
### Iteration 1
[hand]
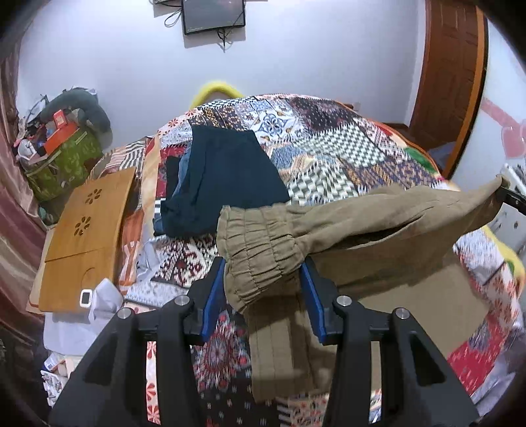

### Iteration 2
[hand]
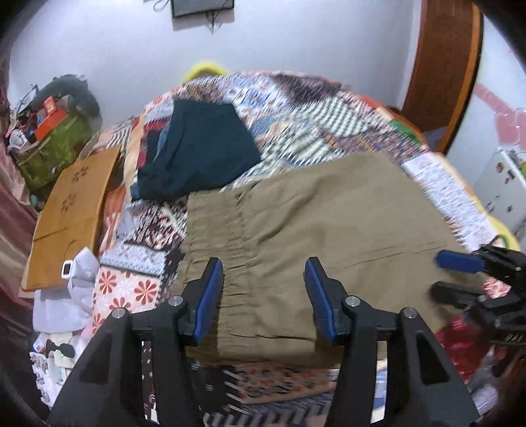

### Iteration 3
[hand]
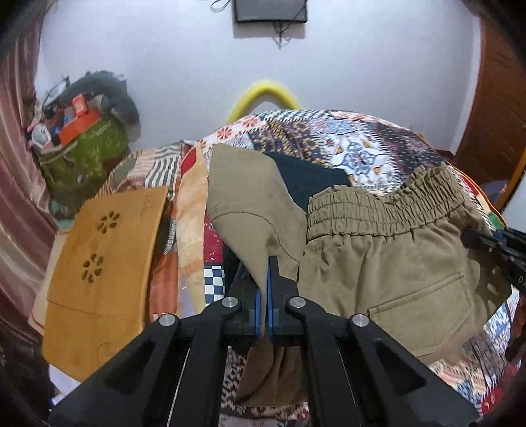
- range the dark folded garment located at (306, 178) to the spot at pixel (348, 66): 47.5 inches.
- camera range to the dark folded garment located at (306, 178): 13.7 inches.
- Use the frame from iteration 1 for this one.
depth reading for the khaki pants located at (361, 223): 4.8 inches.
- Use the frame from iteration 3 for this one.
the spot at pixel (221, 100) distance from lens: 44.0 inches.
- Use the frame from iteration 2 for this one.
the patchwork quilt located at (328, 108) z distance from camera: 22.4 inches.
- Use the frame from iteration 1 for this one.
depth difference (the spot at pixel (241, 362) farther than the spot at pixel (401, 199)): 0.9 inches.
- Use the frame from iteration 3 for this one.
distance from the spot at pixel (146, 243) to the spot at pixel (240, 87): 42.9 inches.
